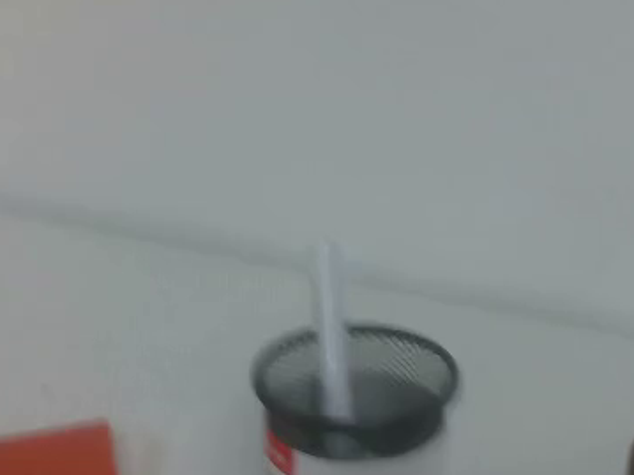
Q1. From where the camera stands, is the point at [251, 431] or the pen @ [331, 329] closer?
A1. The pen @ [331, 329]

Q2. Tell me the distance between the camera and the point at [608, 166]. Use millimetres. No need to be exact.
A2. Approx. 678 mm

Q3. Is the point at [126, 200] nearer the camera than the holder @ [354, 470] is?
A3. No

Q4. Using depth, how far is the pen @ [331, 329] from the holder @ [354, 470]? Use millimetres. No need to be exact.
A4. Approx. 62 mm

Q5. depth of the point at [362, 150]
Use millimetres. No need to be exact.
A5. Approx. 746 mm

